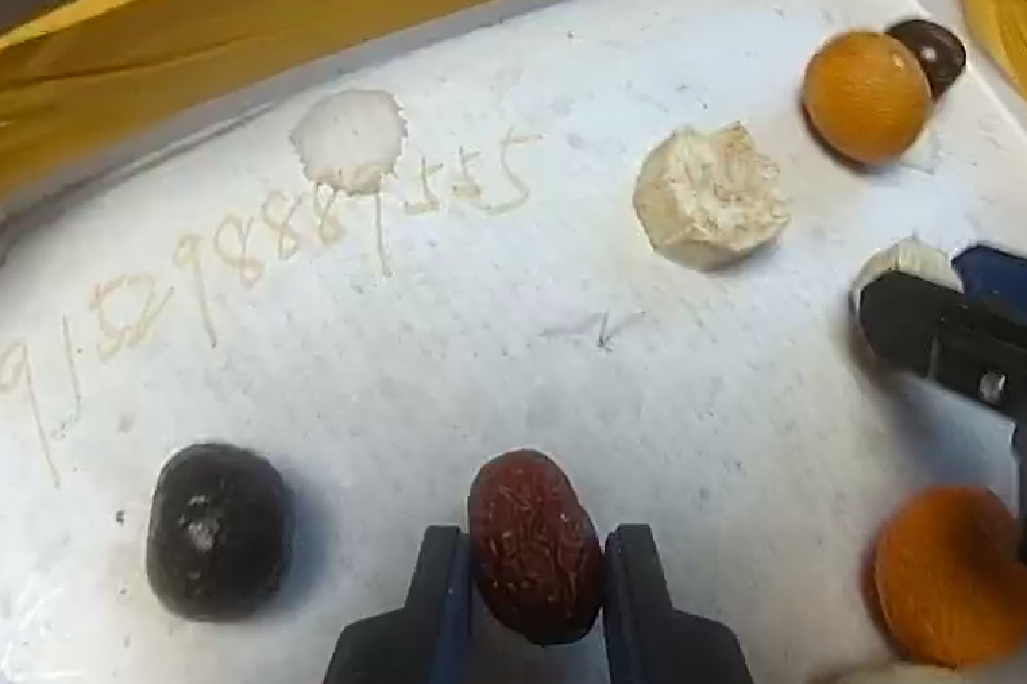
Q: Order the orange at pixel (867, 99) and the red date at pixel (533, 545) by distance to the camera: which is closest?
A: red date
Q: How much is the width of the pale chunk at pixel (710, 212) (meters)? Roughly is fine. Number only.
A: 0.03
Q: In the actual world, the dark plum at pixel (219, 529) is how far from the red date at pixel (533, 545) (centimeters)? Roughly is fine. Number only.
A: 4
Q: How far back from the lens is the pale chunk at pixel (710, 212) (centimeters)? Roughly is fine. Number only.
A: 15
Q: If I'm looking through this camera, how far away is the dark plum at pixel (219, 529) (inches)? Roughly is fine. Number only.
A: 4
